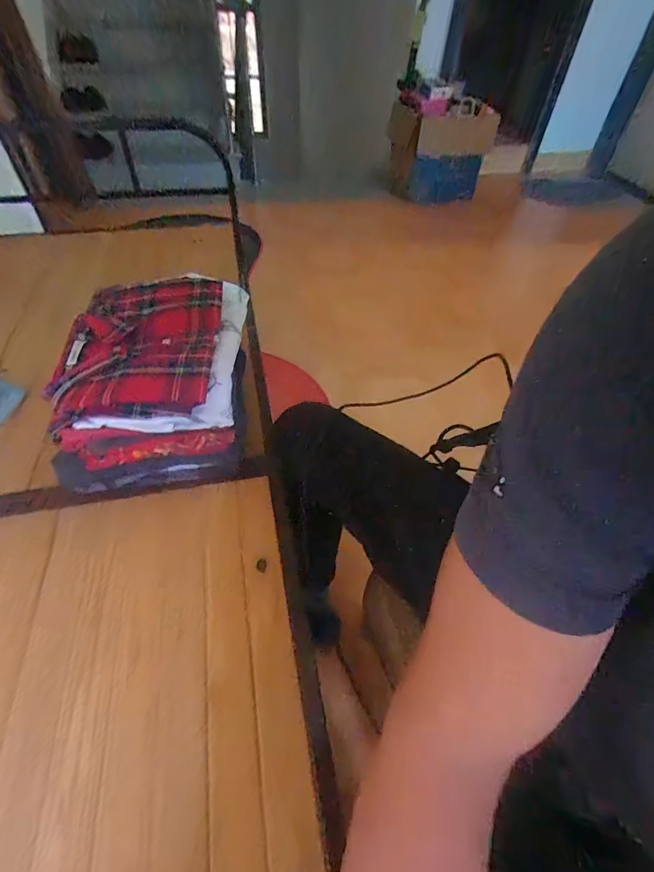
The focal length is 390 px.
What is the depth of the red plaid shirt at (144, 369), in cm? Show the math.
Edges: (46, 386), (208, 386)
Physical span ≈ 24.1 cm
Span in pixels = 208 − 46 = 162 px
Distance from the camera = focal length × physical span ÷ span in pixels = 390 × 24.1 ÷ 162 = 58.0 cm
